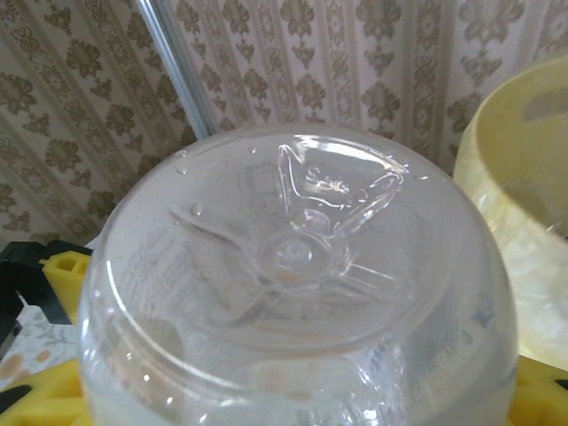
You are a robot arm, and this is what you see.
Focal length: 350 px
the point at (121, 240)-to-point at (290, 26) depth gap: 0.487 metres
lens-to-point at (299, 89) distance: 0.659 metres
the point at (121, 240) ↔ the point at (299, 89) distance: 0.621 metres
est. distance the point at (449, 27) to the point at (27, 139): 0.726 metres
